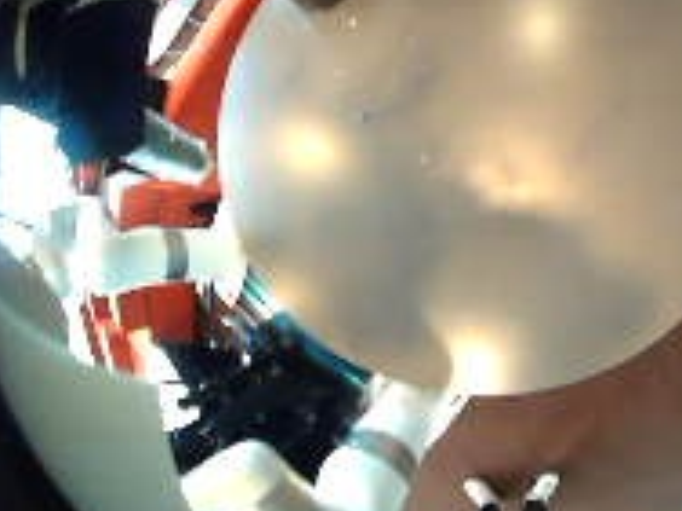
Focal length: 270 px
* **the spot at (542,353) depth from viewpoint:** 9.5 in.
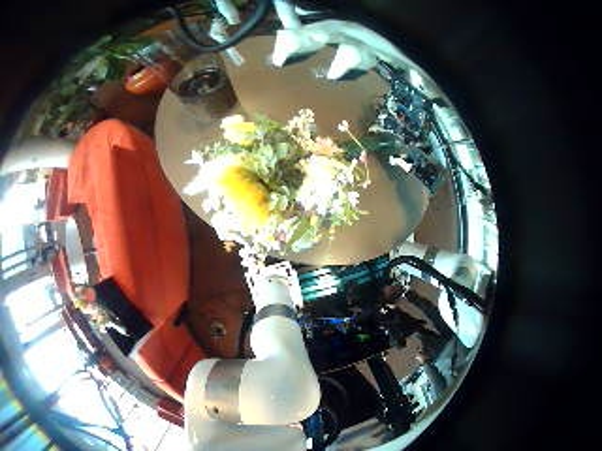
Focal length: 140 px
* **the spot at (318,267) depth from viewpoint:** 14.3 in.
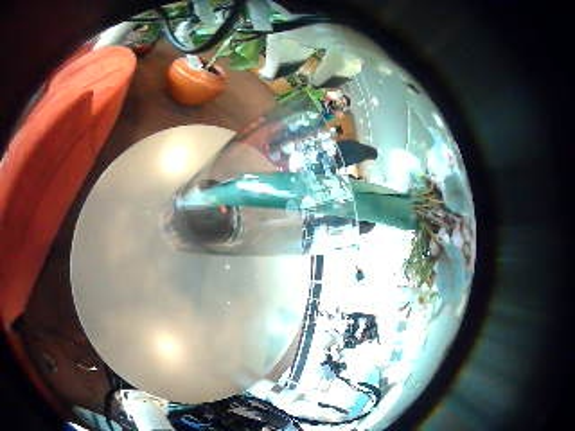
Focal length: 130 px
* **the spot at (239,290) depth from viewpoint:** 12.9 in.
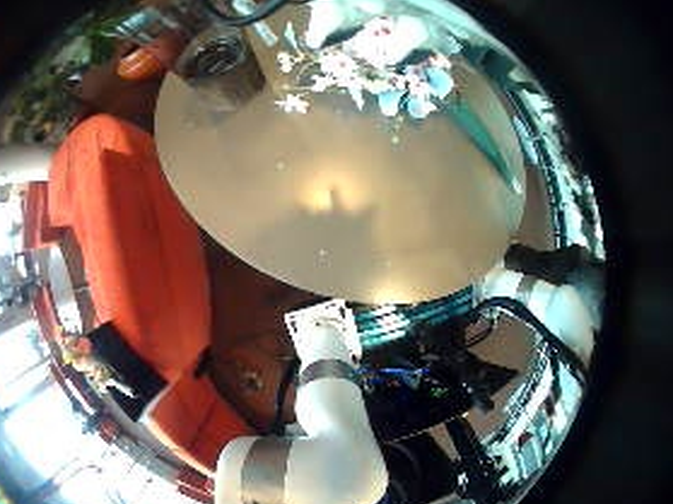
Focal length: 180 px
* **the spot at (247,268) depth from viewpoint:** 37.7 in.
